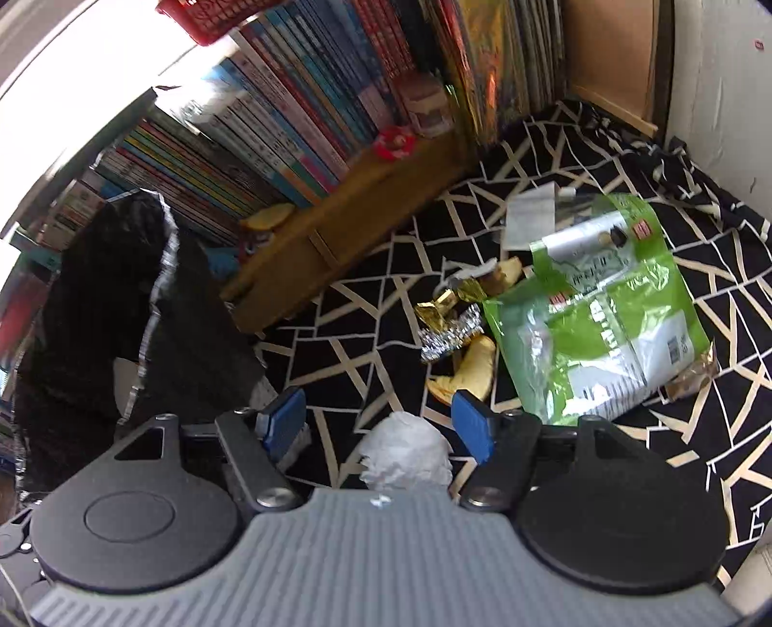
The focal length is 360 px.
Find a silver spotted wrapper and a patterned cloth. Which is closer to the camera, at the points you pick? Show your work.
Silver spotted wrapper: pixel (435, 345), depth ≈ 33.8 cm
Patterned cloth: pixel (352, 349), depth ≈ 39.3 cm
Comparison: 33.8 < 39.3
Closer to the camera: silver spotted wrapper
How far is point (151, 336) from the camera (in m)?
0.15
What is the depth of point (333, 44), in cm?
31.8
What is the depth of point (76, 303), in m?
0.26
